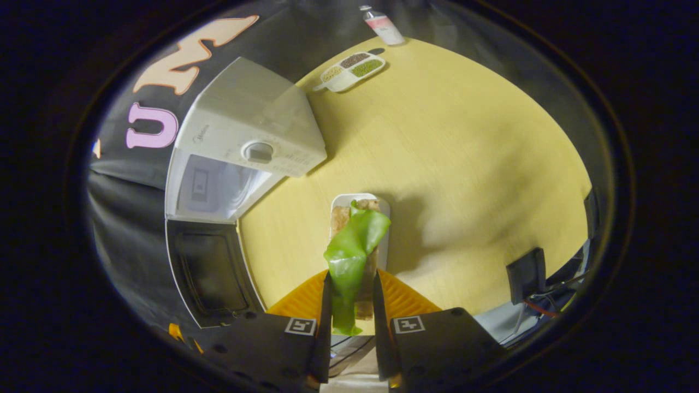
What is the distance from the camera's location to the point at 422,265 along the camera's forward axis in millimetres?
207

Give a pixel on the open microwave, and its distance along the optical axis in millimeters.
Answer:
[240, 148], 189 millimeters

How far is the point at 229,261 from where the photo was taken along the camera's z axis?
0.391m

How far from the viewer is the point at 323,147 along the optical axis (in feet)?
0.947

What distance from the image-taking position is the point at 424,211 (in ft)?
0.711

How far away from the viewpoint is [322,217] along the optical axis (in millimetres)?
304

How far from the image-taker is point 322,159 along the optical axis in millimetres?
289

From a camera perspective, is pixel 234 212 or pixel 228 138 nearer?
pixel 228 138

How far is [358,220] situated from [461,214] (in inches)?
5.98

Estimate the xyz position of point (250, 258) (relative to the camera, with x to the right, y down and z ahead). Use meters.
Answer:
(-0.296, 0.194, 0.436)

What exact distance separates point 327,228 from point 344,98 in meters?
0.301

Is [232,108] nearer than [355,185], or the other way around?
[232,108]

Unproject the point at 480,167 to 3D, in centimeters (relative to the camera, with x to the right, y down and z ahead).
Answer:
(17.3, -5.0, 17.7)

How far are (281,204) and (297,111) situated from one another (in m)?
0.225

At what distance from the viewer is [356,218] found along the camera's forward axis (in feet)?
0.403

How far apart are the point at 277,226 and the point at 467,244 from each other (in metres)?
0.367

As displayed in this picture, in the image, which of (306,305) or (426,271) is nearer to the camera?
(306,305)

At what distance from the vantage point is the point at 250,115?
15.9 cm
